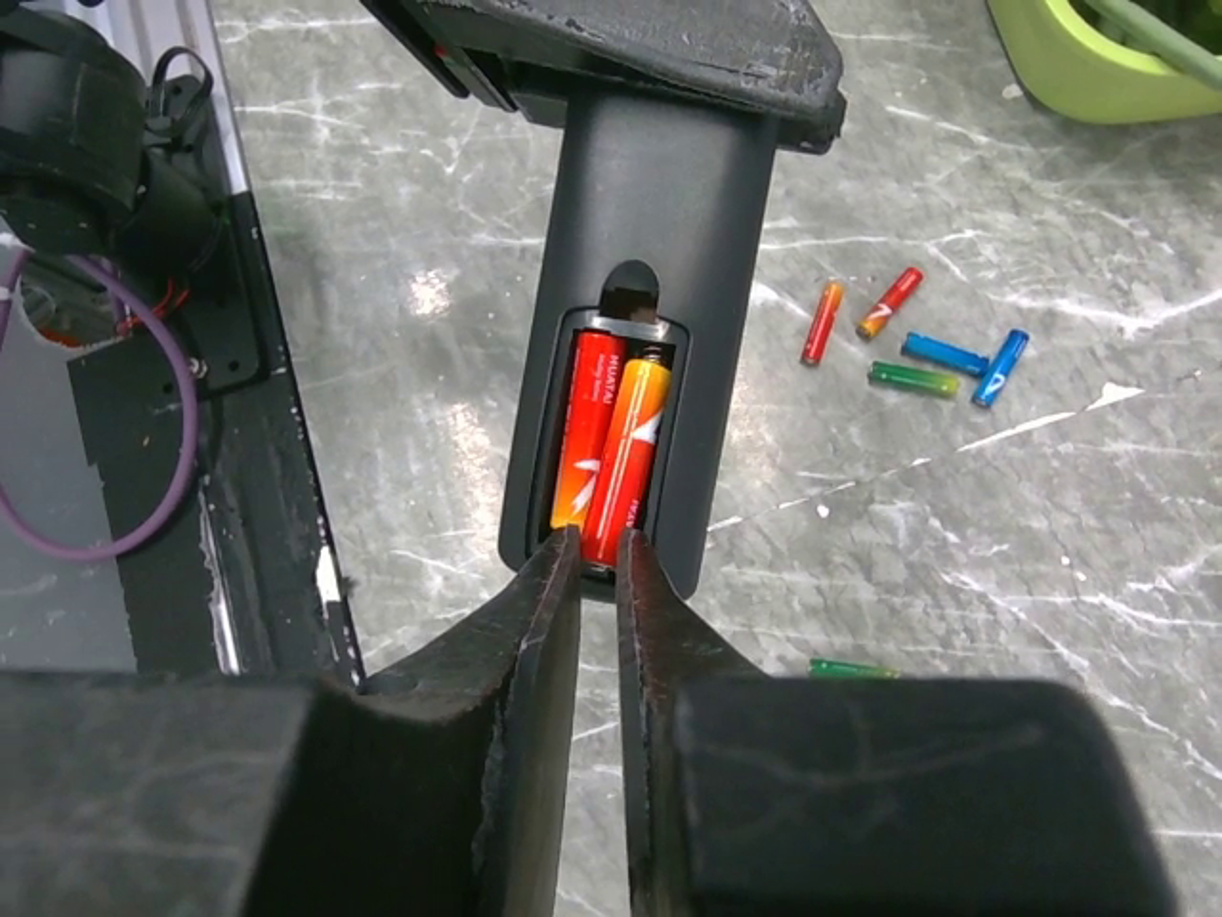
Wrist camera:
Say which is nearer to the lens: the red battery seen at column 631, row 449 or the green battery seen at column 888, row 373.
the red battery
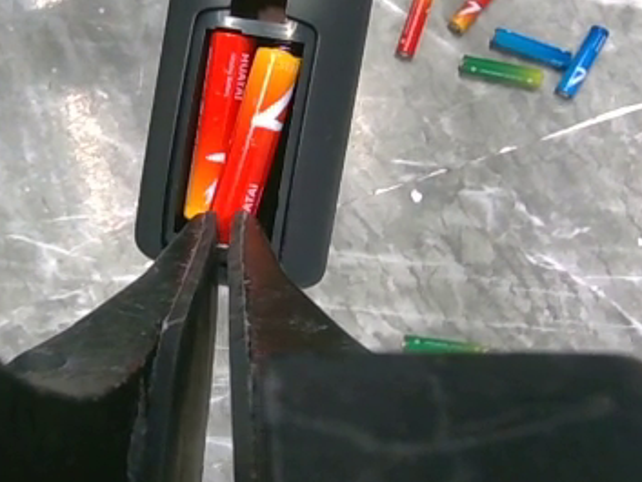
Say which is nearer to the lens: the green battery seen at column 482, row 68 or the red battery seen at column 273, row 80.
the red battery
